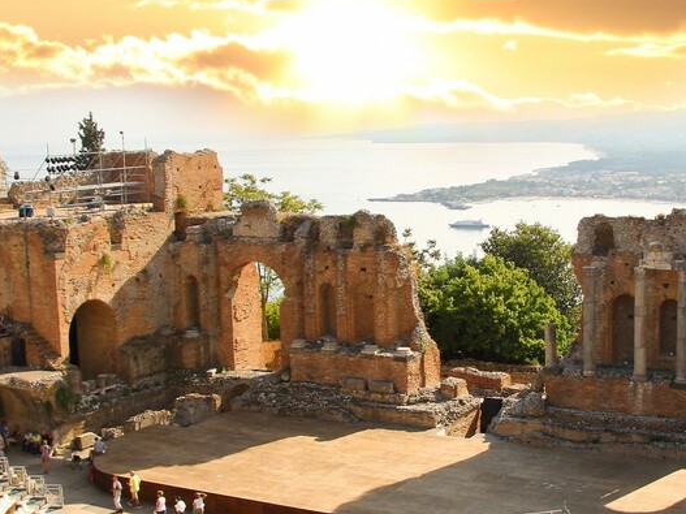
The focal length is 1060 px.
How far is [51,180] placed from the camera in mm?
34280

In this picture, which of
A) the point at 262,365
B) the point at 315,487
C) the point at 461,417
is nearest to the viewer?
the point at 315,487

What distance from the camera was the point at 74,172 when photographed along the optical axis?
115 ft

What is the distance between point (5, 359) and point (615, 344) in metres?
15.7

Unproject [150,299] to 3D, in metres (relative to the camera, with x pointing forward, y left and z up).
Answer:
(30.73, 5.52, -1.24)

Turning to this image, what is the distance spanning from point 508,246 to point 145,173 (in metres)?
18.5

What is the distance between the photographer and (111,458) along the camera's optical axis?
24341mm

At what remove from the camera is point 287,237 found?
29748mm

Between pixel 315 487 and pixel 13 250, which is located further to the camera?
pixel 13 250

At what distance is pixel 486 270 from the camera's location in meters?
36.8

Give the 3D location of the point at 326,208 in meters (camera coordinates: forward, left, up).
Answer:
(47.38, 0.73, 2.15)

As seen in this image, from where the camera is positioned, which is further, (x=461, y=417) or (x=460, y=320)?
(x=460, y=320)

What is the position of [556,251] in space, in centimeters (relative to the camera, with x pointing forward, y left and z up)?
(4549, -929, 22)

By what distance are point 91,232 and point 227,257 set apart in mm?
3888

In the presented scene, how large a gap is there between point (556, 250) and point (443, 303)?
41.5 feet

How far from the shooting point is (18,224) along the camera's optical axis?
2874 cm

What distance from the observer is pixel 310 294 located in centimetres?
2887

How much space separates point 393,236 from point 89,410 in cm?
908

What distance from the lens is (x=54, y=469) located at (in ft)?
81.5

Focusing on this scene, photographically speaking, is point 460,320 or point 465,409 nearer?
point 465,409

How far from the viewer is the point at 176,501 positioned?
71.6 feet

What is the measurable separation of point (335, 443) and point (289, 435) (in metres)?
1.34

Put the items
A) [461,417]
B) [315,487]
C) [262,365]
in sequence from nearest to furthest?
[315,487], [461,417], [262,365]
